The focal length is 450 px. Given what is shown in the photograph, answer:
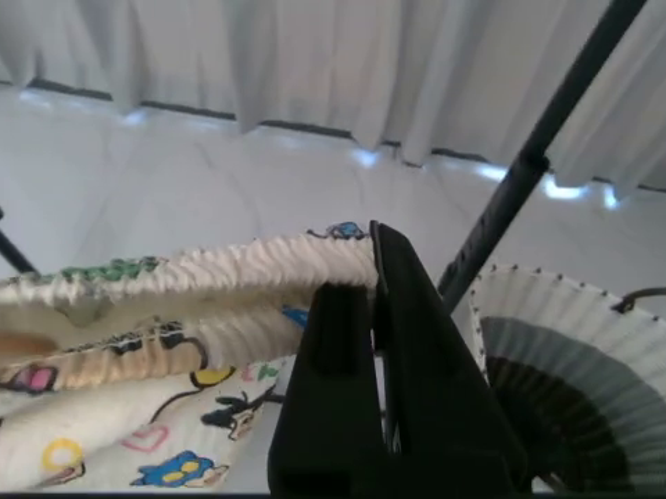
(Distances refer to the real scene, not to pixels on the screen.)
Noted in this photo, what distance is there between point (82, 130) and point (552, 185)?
4.744ft

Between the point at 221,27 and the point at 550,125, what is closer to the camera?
the point at 550,125

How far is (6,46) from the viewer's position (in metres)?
1.323

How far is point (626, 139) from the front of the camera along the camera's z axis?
4.175 feet

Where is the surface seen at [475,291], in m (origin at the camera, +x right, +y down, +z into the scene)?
(0.225, 0.067, 0.723)

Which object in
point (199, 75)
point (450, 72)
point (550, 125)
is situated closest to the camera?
point (550, 125)

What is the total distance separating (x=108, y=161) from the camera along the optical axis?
1311mm

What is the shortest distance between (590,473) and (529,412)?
147mm

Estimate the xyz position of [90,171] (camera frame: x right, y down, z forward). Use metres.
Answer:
(-0.695, -0.225, 1.287)

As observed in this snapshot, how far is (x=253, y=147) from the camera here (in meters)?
1.382

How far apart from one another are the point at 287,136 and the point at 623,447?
114.6cm

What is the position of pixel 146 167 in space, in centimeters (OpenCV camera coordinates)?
(-54.3, -24.0, 131.1)

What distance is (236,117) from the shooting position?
135.4 centimetres

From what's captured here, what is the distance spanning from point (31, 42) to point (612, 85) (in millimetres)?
1618

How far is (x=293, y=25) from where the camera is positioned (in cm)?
116.5

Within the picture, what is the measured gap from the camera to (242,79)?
1.269 m

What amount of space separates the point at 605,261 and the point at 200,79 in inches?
50.54

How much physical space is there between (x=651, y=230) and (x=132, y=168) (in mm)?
1541

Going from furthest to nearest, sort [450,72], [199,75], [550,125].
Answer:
[199,75]
[450,72]
[550,125]

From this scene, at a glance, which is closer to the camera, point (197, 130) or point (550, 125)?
point (550, 125)

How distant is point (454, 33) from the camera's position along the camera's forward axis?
40.97 inches

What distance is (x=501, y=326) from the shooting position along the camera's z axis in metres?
0.848
